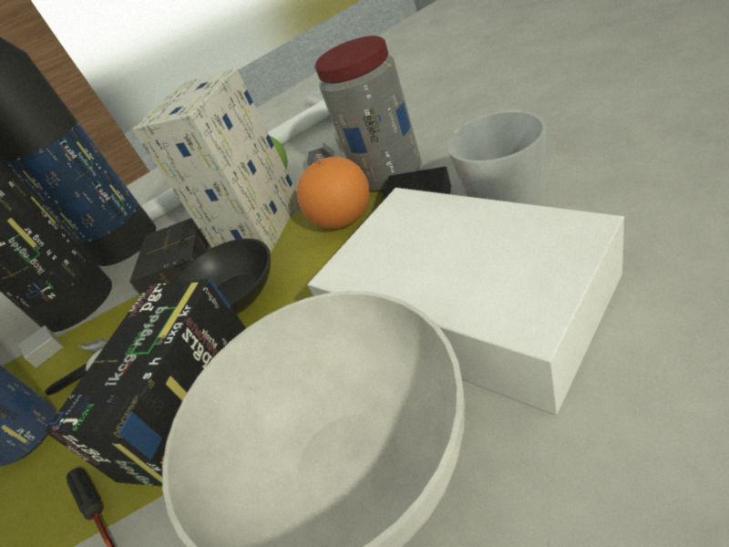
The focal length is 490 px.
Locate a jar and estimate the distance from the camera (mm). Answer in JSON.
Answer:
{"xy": [368, 108], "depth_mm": 470}

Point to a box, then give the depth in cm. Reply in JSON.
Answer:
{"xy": [145, 379], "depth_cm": 31.8}

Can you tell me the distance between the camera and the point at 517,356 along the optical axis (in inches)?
10.78

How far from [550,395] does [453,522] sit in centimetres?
9.0

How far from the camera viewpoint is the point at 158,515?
0.330 m

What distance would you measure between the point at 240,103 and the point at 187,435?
1.075 feet

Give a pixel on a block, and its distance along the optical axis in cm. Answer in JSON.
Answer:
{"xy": [40, 346], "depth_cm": 49.6}

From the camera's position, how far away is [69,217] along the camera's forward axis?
565mm

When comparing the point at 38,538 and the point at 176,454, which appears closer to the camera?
the point at 176,454

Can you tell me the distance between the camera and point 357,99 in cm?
46.3

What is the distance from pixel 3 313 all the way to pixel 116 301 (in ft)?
0.611

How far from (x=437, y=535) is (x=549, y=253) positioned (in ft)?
0.594

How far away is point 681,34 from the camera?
58.3 cm

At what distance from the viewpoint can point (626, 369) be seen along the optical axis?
0.301 meters

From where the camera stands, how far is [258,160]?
1.662 ft

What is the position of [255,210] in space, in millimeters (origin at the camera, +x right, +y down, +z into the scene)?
(-111, -64, 497)

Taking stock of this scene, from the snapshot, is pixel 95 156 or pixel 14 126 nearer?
pixel 14 126

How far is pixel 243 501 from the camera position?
291 mm

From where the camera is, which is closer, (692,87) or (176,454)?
(176,454)

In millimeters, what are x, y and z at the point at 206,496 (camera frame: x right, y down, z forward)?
(-90, 126, 277)
